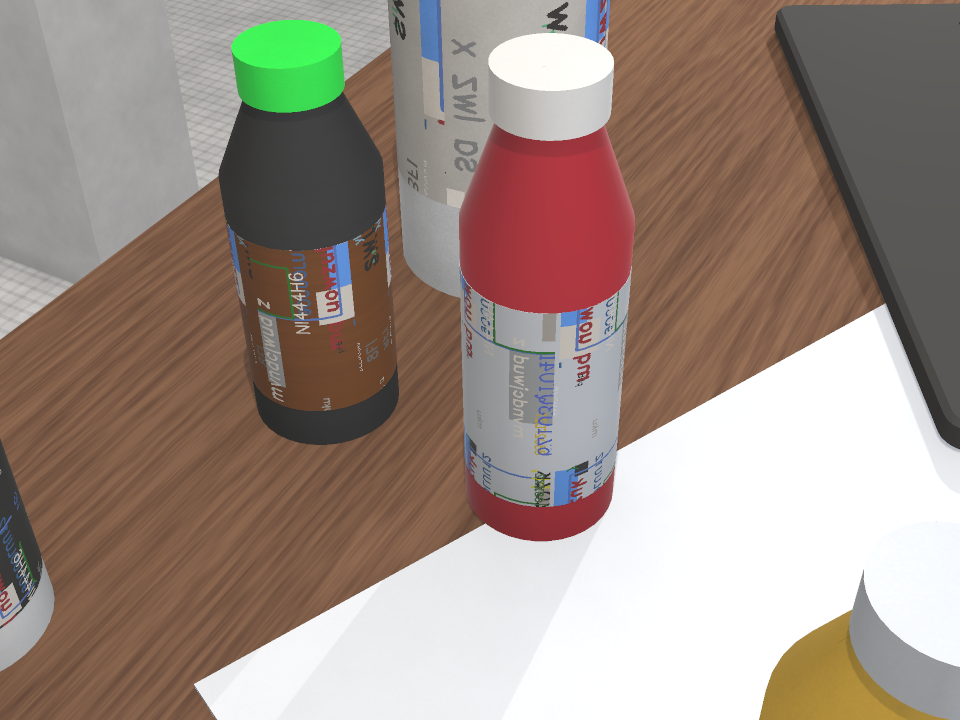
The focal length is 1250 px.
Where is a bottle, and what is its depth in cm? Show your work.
Position in the image: (544, 292)
Endpoints: (460, 287), (629, 287)
Size in pixels = 629 − 460 = 169 px
Real size ≈ 4.4 cm
Distance = focal length × real size / size in pixels = 1250 × 4.4 / 169 = 32.5 cm
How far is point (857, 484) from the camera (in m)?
0.390
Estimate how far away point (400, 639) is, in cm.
34.7
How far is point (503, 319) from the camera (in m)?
0.323
